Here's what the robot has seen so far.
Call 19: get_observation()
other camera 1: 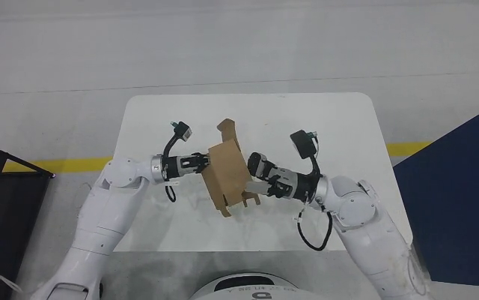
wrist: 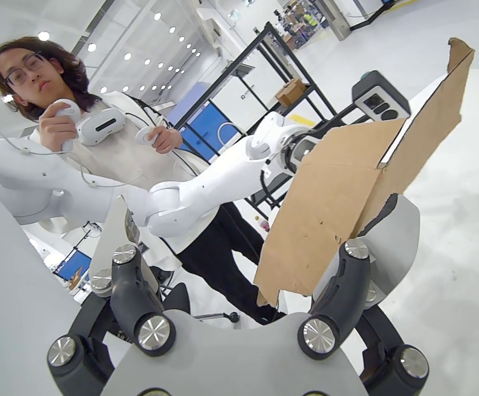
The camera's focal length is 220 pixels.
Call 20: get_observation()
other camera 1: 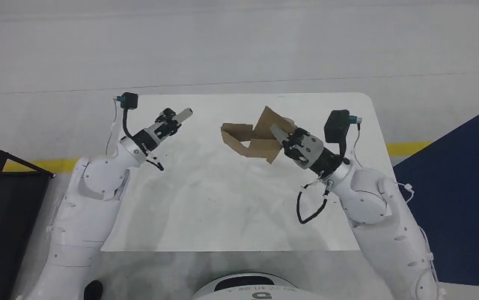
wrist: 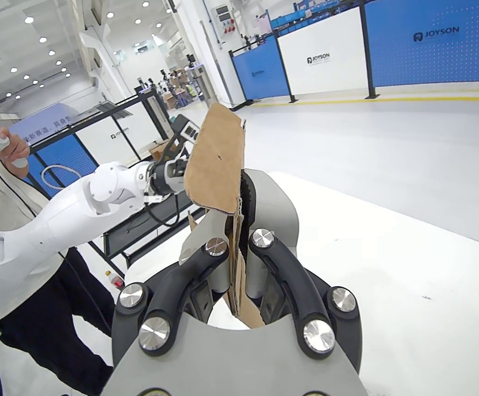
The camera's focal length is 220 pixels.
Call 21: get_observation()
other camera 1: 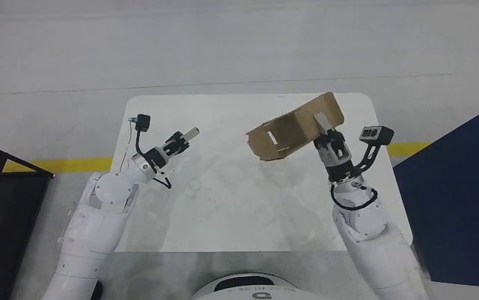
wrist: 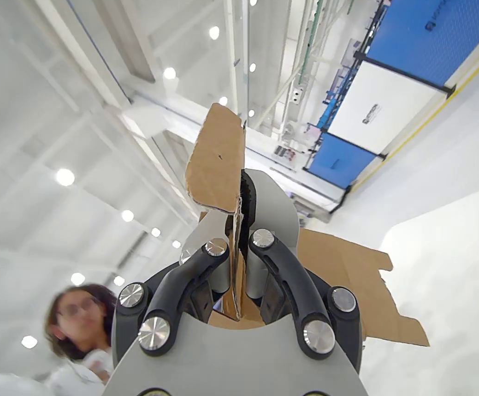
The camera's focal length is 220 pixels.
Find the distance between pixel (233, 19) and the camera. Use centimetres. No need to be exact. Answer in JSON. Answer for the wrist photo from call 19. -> {"answer_cm": 448}
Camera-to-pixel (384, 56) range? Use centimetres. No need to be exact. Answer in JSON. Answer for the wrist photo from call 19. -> {"answer_cm": 224}
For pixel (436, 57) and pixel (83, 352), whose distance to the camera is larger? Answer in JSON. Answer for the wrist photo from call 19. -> {"answer": "pixel (436, 57)"}
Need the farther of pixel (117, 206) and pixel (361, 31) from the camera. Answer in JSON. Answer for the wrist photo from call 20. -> {"answer": "pixel (361, 31)"}
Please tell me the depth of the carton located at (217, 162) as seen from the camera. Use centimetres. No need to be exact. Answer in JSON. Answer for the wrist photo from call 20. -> {"answer_cm": 10}
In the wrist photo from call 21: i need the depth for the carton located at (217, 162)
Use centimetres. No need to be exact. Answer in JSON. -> {"answer_cm": 10}
